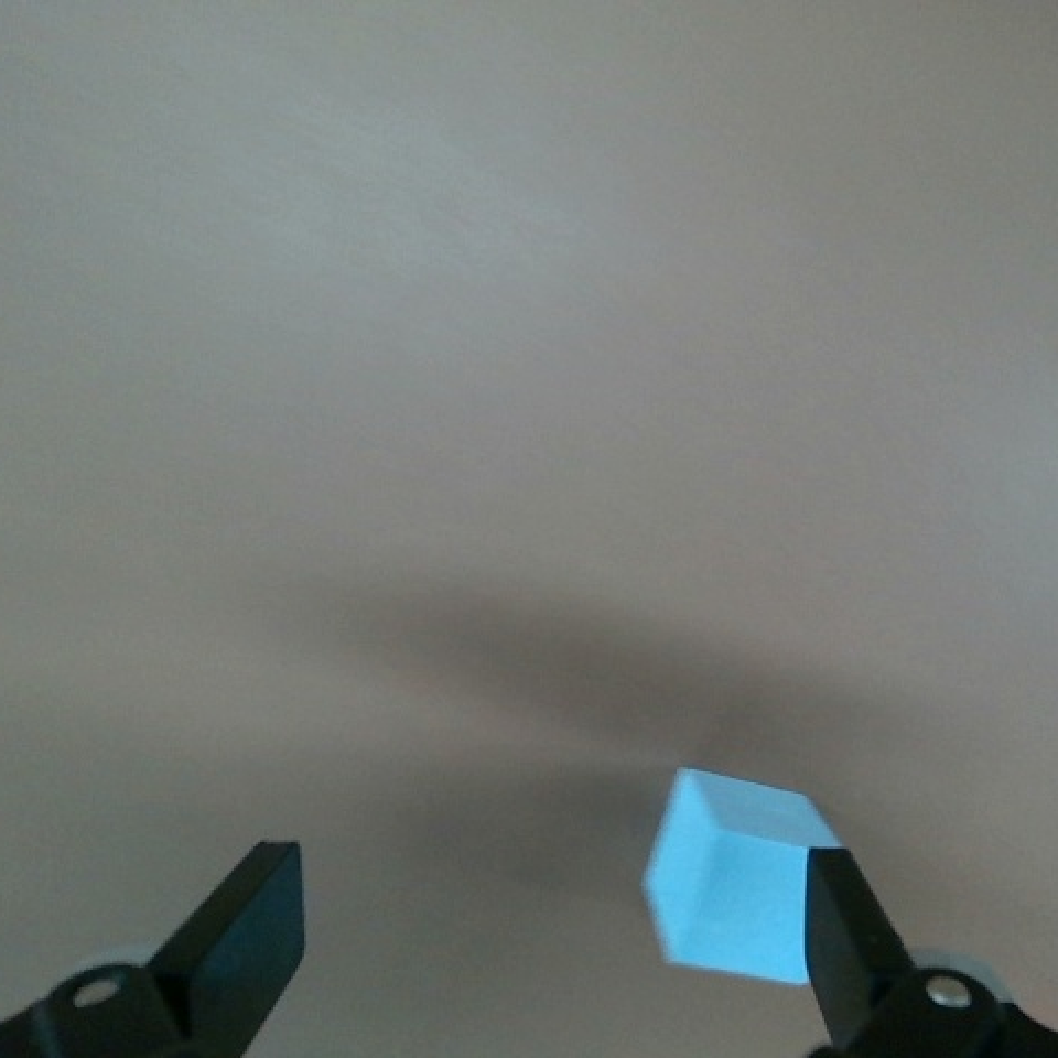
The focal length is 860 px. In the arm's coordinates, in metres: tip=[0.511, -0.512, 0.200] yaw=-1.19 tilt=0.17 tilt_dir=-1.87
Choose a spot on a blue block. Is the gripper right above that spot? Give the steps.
Blue block: at (724, 882)
Going straight down, the gripper lands at: (521, 587)
Error right in the image ≈ 0.071 m
Error up in the image ≈ -0.102 m
Image right, in the arm's axes = (cos(yaw), sin(yaw)) = (cos(-1.19), sin(-1.19)) = (0.372, -0.928)
Image up, in the arm's axes = (-sin(yaw), cos(yaw)) = (0.928, 0.372)
Move = error right * image right + error up * image up = 0.071 * (0.372, -0.928) + (-0.102) * (0.928, 0.372) = (-0.068, -0.104) m
Goal = tip + move = (0.511, -0.512) + (-0.068, -0.104) = (0.443, -0.616) m
Distance to move = sqrt((-0.068)^2 + (-0.104)^2) = 0.124 m
Lined up (within 0.02 m)? 0.124 >= 0.02, so no
